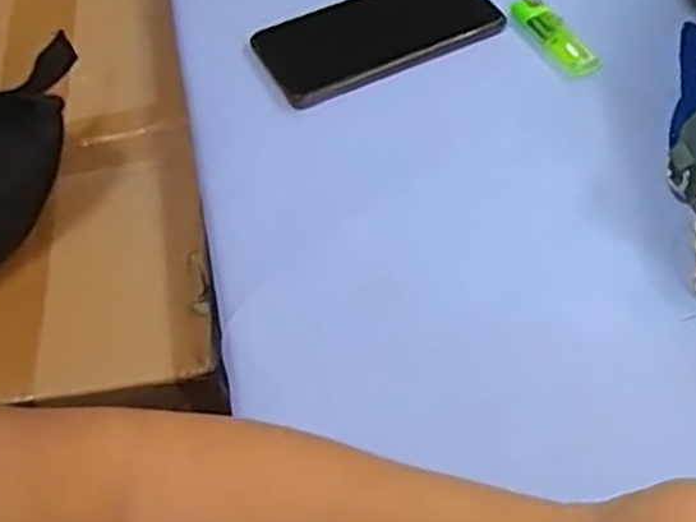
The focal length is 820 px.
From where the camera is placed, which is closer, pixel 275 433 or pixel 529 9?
pixel 275 433

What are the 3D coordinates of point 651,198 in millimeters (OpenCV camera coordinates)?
(181, -37, 489)

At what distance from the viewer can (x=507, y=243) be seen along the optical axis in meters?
0.46

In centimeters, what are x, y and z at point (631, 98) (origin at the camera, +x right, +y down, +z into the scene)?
(18.5, -10.6, 53.4)

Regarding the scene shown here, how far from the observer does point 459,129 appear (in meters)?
0.49

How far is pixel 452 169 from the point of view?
18.84 inches

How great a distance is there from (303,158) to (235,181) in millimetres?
44

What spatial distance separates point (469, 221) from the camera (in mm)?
463

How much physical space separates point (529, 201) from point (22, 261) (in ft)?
1.05

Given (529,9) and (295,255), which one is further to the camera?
(529,9)

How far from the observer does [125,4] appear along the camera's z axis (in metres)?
0.70

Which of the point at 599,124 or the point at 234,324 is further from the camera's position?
the point at 599,124

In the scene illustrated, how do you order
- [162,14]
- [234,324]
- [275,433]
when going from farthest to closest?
[162,14] > [234,324] > [275,433]

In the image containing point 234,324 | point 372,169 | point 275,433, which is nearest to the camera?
point 275,433

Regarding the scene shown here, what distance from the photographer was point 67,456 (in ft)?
1.11

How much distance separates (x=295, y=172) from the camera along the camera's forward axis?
1.622ft

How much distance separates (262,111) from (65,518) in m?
0.29

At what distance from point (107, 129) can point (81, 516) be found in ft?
1.10

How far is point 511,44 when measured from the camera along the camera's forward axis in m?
0.56

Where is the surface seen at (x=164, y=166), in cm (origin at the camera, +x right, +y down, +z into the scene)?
(-12.8, -6.6, 56.5)

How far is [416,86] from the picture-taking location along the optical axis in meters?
0.54

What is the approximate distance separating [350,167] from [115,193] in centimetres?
17.4

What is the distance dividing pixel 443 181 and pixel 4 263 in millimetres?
287
